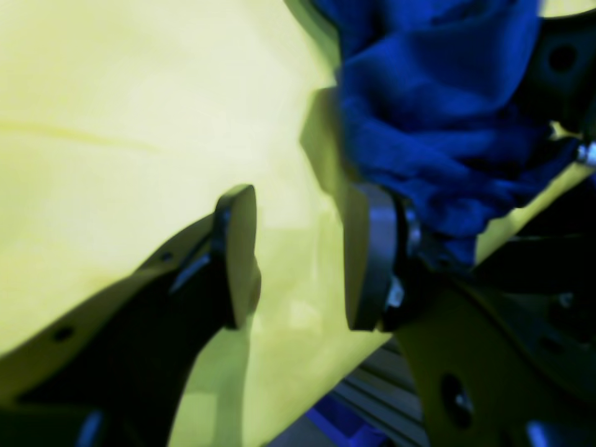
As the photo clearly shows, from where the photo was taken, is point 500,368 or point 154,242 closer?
point 500,368

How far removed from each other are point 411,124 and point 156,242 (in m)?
0.154

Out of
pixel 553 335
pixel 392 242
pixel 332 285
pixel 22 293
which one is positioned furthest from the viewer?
pixel 332 285

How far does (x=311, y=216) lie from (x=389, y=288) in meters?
0.106

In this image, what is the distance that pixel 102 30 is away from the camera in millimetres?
142

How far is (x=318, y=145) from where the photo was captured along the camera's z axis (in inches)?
7.66

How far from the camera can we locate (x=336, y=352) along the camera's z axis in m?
0.200

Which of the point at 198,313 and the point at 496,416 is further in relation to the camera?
the point at 198,313

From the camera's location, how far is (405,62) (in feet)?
0.589

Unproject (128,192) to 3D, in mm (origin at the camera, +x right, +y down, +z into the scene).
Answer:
(-72, -13, 146)

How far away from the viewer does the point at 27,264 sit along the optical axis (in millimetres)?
129

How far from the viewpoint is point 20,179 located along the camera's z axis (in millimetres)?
129

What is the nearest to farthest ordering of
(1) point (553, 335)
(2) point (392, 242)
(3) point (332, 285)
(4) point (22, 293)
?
(1) point (553, 335), (2) point (392, 242), (4) point (22, 293), (3) point (332, 285)

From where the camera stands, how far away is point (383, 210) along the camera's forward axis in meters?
0.089

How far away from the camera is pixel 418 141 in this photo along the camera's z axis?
0.197 metres

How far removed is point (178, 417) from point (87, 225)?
0.095 meters

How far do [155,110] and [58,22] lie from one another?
0.148 ft

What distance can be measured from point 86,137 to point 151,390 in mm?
112

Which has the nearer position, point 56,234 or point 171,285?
point 171,285

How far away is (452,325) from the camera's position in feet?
0.234

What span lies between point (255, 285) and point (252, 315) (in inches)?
0.60

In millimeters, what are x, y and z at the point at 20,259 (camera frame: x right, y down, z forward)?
(-103, 13, 128)

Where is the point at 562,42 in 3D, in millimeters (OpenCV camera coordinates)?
(146, -100, 179)
